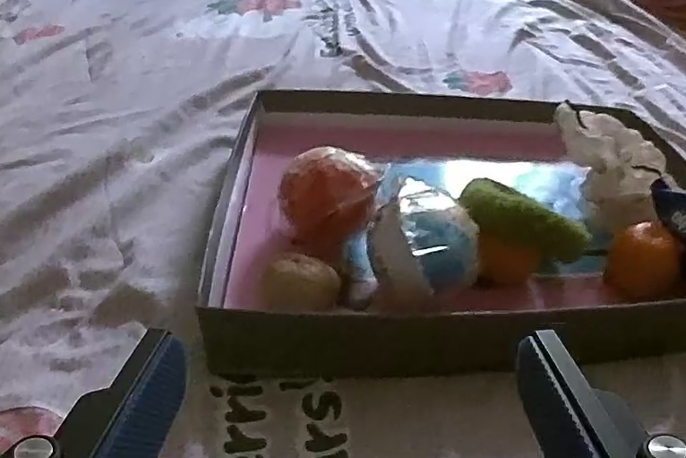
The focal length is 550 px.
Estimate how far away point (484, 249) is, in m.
0.26
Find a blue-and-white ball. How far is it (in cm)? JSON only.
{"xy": [424, 246], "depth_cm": 21.9}
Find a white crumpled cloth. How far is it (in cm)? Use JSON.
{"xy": [613, 160], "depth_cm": 29.1}
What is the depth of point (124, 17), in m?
0.59
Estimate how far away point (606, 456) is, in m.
0.07
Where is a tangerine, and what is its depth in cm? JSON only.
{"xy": [507, 263], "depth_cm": 25.9}
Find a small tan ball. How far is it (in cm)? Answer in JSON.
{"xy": [301, 281], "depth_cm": 23.1}
